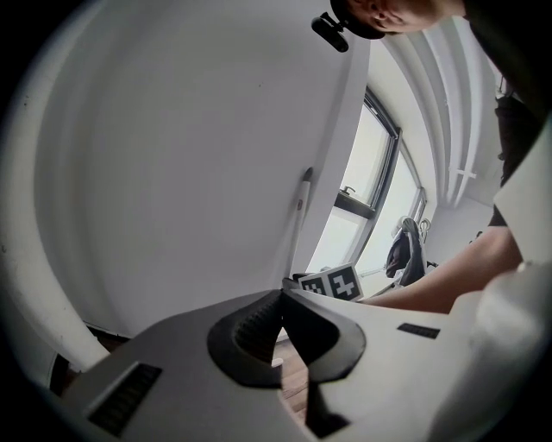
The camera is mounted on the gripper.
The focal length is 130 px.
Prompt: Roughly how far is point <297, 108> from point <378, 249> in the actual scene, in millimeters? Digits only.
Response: 1900

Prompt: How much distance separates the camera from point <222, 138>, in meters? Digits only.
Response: 0.231

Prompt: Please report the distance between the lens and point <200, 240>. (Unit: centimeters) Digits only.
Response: 28.9

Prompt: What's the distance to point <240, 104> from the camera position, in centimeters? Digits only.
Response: 21.4

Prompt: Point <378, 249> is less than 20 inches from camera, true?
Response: no

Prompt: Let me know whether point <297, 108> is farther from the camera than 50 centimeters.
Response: no

